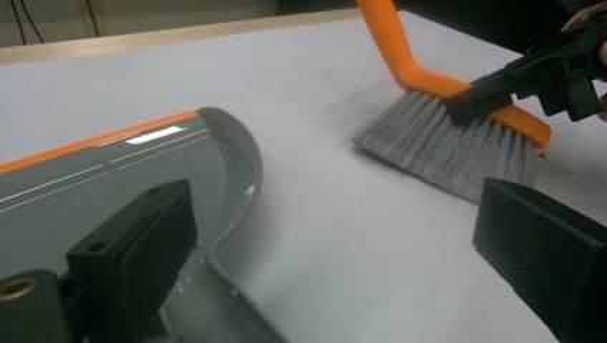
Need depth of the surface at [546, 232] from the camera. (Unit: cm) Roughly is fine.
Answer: Approximately 7 centimetres
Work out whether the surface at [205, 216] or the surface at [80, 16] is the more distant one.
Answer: The surface at [80, 16]
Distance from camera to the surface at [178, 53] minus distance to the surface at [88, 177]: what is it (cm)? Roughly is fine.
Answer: Approximately 15 centimetres
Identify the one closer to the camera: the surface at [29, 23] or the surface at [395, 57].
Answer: The surface at [395, 57]
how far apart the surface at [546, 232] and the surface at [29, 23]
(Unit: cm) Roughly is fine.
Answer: Approximately 148 centimetres
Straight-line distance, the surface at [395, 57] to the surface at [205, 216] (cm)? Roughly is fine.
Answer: Approximately 18 centimetres
